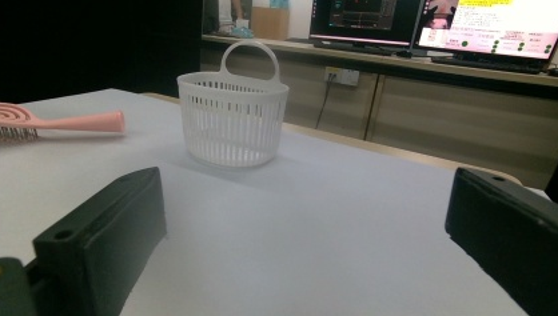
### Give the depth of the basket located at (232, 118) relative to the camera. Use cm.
It's about 31.9 cm away.

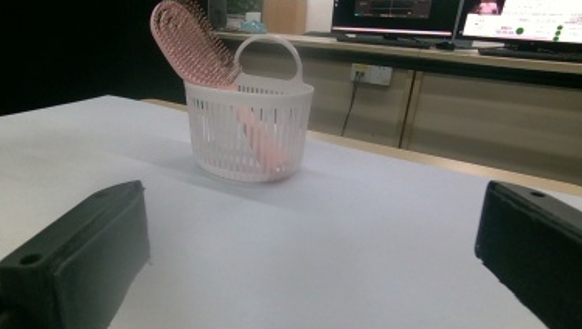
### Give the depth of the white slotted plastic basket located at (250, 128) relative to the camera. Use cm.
It's about 32.0 cm away.

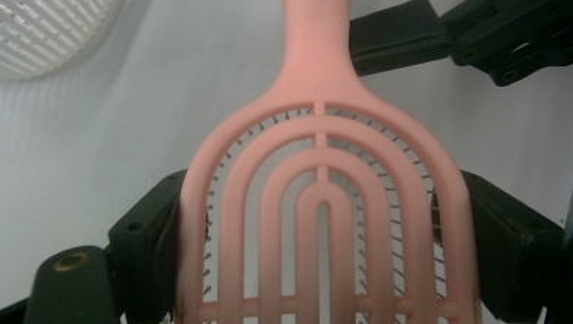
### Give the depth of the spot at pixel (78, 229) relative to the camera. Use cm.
It's about 19.0 cm away.

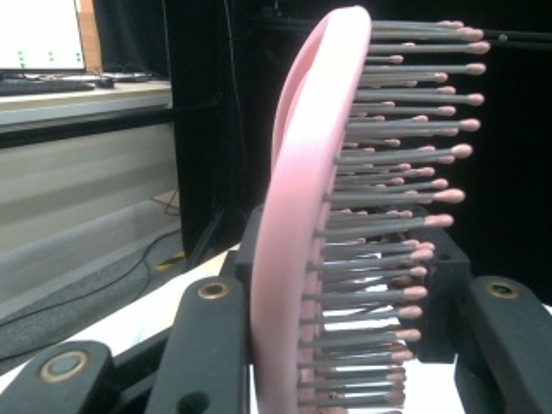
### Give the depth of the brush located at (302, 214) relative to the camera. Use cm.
It's about 6.3 cm away.

